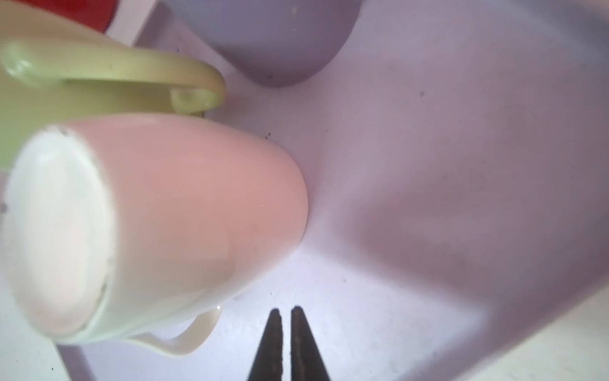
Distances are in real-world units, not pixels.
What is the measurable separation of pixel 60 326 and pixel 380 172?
0.428 ft

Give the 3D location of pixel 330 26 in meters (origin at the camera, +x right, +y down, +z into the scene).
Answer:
(0.012, -0.072, 0.113)

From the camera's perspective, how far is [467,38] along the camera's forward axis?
0.117 metres

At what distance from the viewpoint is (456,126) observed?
11.9cm

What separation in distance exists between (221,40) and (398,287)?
140 millimetres

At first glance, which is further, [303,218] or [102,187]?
[303,218]

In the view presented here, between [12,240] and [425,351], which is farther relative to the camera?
[425,351]

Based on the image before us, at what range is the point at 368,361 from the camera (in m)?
0.134

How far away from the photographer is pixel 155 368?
0.586ft

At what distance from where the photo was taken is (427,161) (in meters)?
0.123

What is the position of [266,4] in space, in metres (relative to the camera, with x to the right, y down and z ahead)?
(-0.014, -0.063, 0.085)

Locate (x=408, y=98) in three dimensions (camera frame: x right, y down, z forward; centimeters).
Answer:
(5.1, -4.3, 12.5)

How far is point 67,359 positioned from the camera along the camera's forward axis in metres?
0.198

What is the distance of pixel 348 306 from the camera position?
0.137 m

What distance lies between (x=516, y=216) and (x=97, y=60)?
18.6 centimetres

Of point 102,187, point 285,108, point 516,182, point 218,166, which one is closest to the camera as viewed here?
point 102,187

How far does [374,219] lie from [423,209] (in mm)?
23

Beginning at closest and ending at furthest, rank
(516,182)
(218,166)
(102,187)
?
(102,187), (218,166), (516,182)

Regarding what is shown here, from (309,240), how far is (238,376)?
0.326ft

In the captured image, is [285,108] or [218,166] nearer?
[218,166]

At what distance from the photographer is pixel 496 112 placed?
0.115 metres

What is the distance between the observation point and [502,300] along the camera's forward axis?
117 millimetres

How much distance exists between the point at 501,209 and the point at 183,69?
6.21 inches
